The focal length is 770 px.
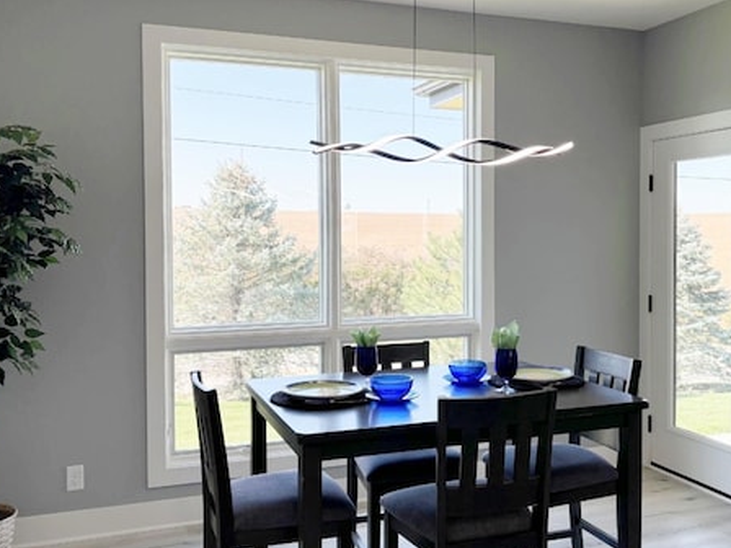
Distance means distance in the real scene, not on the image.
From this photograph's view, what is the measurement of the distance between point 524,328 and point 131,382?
2.17 meters

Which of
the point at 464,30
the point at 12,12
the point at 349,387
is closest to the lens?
the point at 349,387

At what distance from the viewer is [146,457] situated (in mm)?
3887

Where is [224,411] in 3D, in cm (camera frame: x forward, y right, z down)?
(408, -72, 71)

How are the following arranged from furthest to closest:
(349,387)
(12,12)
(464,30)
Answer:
(464,30) → (12,12) → (349,387)

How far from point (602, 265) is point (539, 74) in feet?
3.98

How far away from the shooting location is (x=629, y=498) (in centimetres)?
268

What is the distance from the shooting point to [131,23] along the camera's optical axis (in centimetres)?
378

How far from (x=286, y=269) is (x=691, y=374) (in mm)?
2373

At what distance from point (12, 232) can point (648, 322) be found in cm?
348

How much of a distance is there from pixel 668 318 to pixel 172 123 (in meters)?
2.99

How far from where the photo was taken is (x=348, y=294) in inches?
166

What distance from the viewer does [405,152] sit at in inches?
170

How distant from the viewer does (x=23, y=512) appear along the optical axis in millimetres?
3732

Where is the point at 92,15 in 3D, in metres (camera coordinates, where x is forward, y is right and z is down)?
(3.73, -1.28, -1.22)

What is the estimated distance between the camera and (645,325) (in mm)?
4658

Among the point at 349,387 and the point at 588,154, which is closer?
the point at 349,387

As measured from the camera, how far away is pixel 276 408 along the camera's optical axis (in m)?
2.64

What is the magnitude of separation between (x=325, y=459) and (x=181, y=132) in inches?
87.9

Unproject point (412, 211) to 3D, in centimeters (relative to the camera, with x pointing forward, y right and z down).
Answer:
(436, 27, -36)

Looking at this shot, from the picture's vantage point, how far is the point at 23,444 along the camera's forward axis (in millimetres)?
3715

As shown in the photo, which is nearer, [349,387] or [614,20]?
[349,387]
